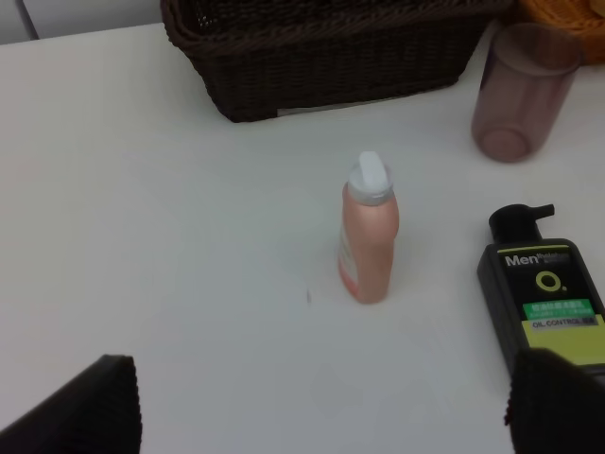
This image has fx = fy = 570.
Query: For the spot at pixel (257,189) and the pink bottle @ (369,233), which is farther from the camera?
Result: The spot at pixel (257,189).
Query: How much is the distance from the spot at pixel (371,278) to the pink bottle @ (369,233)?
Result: 5.0 cm.
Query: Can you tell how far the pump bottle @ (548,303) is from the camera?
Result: 37.0 cm.
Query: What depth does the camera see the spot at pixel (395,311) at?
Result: 41.5 cm.
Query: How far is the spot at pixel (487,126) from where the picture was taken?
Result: 48.0 cm.
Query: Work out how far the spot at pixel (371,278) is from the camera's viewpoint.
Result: 39.2 cm.
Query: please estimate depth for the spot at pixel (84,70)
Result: 58.8 cm.
